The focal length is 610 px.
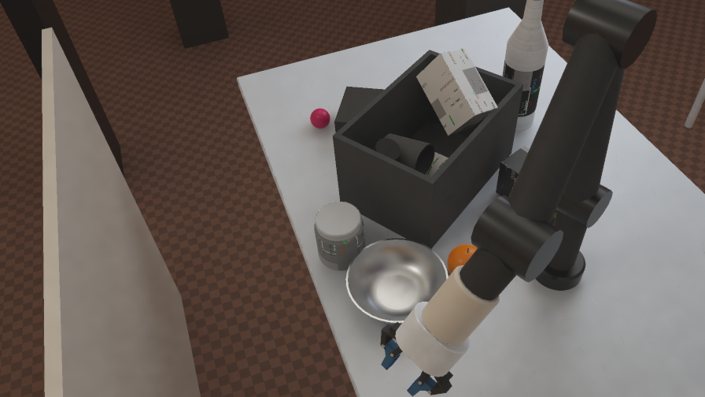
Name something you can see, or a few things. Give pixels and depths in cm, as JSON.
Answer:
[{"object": "ball", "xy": [319, 118], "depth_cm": 127.9}, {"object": "bowl", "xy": [394, 278], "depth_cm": 103.3}, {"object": "cap", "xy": [388, 148], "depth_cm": 105.7}, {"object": "box", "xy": [456, 90], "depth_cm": 103.8}]

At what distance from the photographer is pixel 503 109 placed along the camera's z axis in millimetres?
1070

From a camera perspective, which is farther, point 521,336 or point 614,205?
point 614,205

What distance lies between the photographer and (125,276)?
1216 millimetres

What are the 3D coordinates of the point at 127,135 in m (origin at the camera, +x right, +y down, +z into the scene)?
(-0.925, -0.260, 2.513)

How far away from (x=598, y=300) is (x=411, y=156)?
1.260 ft

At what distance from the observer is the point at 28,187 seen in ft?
7.673

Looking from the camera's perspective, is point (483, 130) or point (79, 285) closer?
point (79, 285)

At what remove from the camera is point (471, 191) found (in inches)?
44.19

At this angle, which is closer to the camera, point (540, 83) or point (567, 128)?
point (567, 128)

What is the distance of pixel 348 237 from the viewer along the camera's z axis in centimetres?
99.3

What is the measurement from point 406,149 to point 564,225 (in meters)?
0.301

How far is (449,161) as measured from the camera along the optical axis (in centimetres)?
97.8

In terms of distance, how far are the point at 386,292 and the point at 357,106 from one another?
0.428 meters

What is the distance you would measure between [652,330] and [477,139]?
402 millimetres

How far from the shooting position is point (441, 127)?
1285 millimetres

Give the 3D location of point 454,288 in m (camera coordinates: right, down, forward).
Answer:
(0.109, 0.096, 0.655)

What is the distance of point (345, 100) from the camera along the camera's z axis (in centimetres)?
128.0
